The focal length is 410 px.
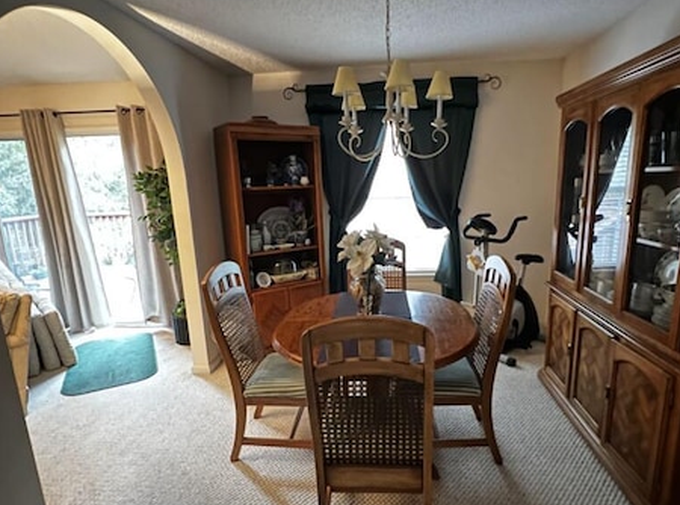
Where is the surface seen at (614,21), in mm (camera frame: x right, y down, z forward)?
(1787, -1489, 2580)

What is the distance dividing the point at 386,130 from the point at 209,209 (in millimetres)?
1640

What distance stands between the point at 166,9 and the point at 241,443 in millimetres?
2389

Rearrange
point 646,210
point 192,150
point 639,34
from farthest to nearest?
point 192,150, point 639,34, point 646,210

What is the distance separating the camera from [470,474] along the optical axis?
6.40ft

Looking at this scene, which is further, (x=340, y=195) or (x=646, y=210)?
(x=340, y=195)

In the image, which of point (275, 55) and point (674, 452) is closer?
point (674, 452)

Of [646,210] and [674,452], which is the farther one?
[646,210]

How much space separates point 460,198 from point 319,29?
72.0 inches

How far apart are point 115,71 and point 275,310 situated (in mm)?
2508

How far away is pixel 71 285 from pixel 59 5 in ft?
10.1

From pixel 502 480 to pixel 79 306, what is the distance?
426 cm

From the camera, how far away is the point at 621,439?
1768mm

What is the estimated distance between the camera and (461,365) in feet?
6.79

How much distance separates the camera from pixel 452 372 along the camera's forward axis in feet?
6.57

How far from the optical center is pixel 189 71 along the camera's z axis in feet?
10.5

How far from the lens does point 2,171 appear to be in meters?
4.29

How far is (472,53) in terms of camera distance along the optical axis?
3.26m

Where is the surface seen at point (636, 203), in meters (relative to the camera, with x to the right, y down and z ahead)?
(1.31, -0.22, 1.70)

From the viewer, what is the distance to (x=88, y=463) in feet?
7.42

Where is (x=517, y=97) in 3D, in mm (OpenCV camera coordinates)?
(1544, -1327, 3467)

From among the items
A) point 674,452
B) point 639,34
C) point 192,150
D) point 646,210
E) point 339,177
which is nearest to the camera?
point 674,452

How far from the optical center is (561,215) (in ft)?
8.24
